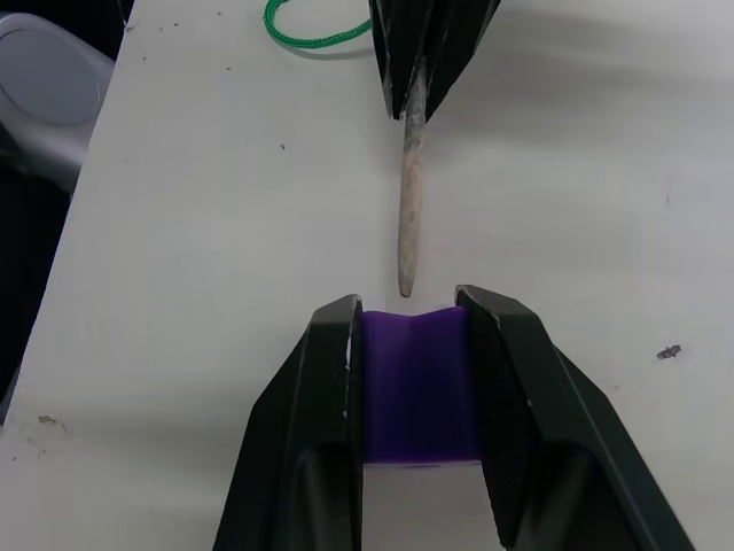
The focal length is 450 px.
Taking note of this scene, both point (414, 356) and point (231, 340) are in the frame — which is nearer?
point (414, 356)

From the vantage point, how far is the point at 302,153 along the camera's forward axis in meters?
0.130

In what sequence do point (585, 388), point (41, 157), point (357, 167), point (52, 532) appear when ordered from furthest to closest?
point (41, 157), point (357, 167), point (52, 532), point (585, 388)

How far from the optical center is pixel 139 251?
0.117m

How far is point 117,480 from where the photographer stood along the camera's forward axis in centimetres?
10.1

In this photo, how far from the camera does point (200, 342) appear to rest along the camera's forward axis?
0.111 meters

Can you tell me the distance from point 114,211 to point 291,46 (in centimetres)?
7.5

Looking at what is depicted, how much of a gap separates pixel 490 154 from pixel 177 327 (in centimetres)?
9.8

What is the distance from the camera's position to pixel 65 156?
30.0 centimetres

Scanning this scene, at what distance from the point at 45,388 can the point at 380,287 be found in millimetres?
84

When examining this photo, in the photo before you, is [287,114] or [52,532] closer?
[52,532]

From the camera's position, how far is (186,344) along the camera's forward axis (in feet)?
0.363

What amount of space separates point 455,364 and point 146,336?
0.250ft

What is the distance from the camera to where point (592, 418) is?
0.205 ft

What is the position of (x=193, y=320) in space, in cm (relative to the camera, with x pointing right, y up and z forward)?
(-4.4, -1.2, 11.2)

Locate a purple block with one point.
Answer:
[419, 378]

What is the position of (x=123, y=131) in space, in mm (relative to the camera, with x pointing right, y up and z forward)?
(-69, 40, 127)

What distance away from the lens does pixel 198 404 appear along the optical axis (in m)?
0.107
